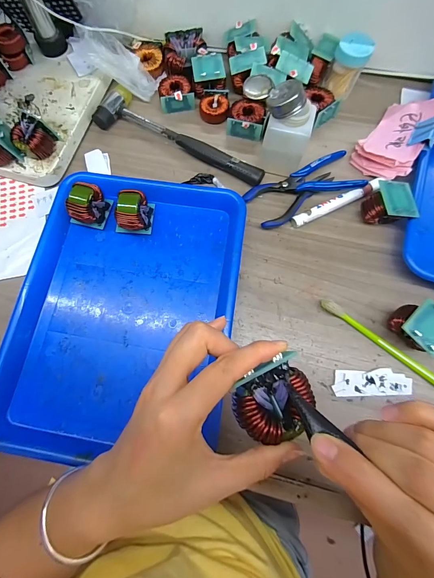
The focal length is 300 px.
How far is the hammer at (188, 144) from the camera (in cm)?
42.7
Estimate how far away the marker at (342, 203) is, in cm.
38.8
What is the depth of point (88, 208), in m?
0.35
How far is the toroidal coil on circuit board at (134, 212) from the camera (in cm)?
37.6
